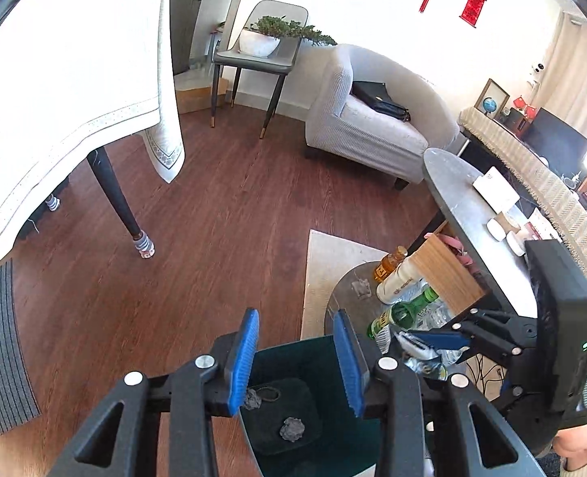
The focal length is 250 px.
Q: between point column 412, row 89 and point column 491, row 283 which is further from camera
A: Farther: point column 412, row 89
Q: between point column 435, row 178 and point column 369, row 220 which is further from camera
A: Farther: point column 369, row 220
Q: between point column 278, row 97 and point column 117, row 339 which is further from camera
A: Farther: point column 278, row 97
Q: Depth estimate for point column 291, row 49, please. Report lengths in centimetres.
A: Close to 116.8 centimetres.
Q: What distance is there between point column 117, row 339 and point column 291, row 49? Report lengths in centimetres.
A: approx 159.9 centimetres
